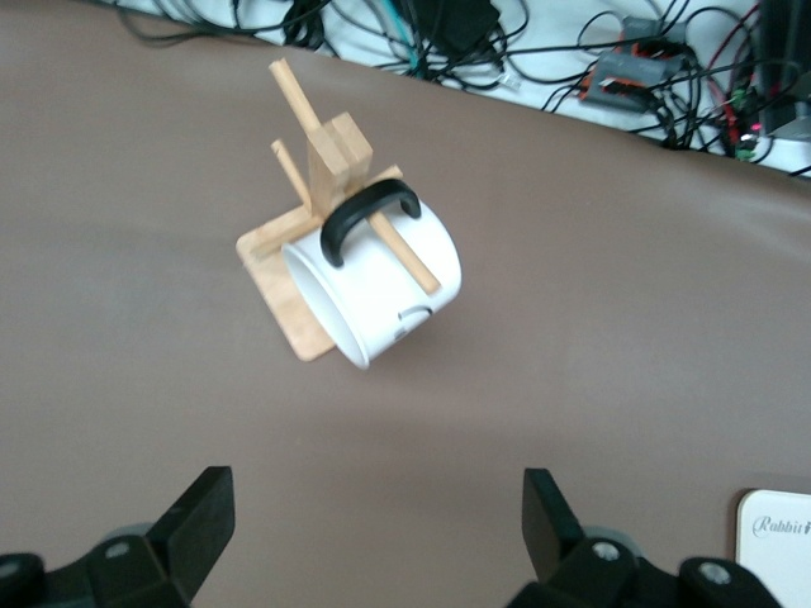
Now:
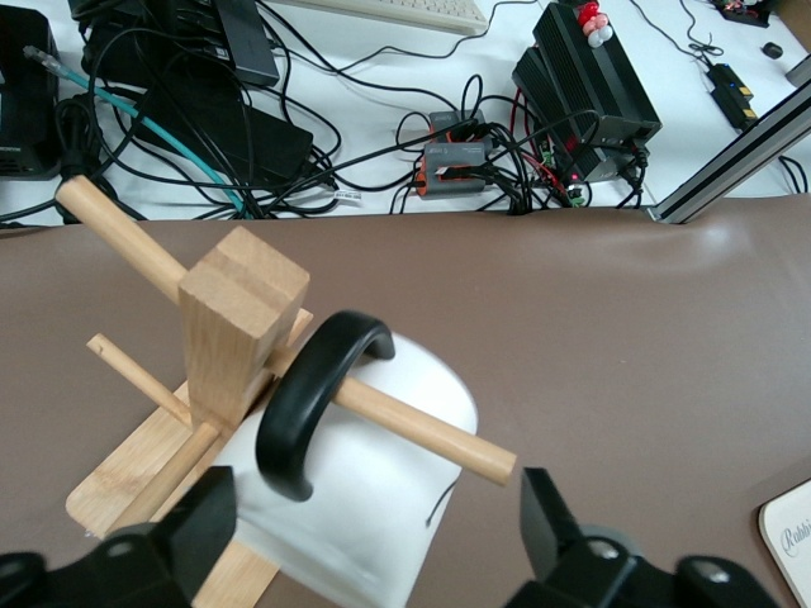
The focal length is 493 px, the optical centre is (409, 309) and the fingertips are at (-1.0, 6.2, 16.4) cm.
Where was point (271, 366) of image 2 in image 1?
[346, 193]
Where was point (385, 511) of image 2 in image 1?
[381, 295]
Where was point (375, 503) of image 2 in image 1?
[377, 288]
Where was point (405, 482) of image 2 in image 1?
[397, 285]
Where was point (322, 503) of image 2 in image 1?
[346, 275]
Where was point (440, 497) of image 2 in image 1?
[416, 304]
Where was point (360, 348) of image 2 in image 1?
[390, 201]
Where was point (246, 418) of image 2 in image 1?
[328, 217]
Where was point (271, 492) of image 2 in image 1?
[322, 255]
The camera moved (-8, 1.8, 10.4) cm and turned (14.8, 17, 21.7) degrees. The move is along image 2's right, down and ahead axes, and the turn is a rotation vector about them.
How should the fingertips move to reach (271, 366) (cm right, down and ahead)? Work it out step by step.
Match in image 1: (346, 193)
Lens distortion: small
With the camera's turn undone = (346, 193) rotated by (-14.8, -17, -21.7) degrees = (174, 378)
Parallax in x = 174 − 271 = -97 px
Pixels from centre = 174 − 409 = -235 px
Depth = (focal length × move right − pixels from centre × move ahead) / parallax = (493 × (-8) − (-235) × 10.4) / (-97) = (-3944 − (-2444)) / (-97) = -1500 / (-97) = 15.5 cm
Right of the camera = (x − centre x) × depth / focal length = (271 − 409) × 15.5 / 493 = -4.3 cm
Down from the camera = (y − centre y) × depth / focal length = (366 − 309) × 15.5 / 493 = 1.8 cm
From the fingertips = (right, down, depth) − fingertips = (-4.3, 1.8, 15.5) − (-1.0, 6.2, 16.4) = (-3.3, -4.4, -0.9) cm
Is that point where the fingertips would close? no
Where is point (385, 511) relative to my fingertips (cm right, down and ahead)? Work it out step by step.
Match in image 1: (381, 295)
Lens distortion: small
With the camera's turn undone = (381, 295) rotated by (-14.8, -17, -21.7) degrees = (249, 468)
Parallax in x = 249 − 385 = -136 px
Pixels from centre = 249 − 409 = -160 px
Depth = (focal length × move right − pixels from centre × move ahead) / parallax = (493 × (-8) − (-160) × 10.4) / (-136) = (-3944 − (-1664)) / (-136) = -2280 / (-136) = 16.8 cm
Right of the camera = (x − centre x) × depth / focal length = (385 − 409) × 16.8 / 493 = -0.8 cm
Down from the camera = (y − centre y) × depth / focal length = (511 − 309) × 16.8 / 493 = 6.9 cm
From the fingertips = (right, down, depth) − fingertips = (-0.8, 6.9, 16.8) − (-1.0, 6.2, 16.4) = (0.2, 0.7, 0.4) cm
Is that point where the fingertips would close? yes
